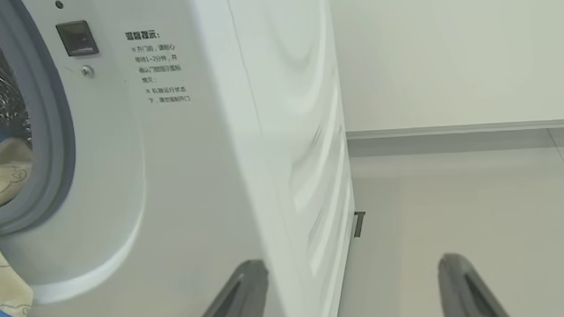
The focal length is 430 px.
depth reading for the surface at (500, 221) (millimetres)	737
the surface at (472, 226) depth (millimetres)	744
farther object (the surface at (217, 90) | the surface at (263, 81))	surface at (263, 81)
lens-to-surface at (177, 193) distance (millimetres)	349
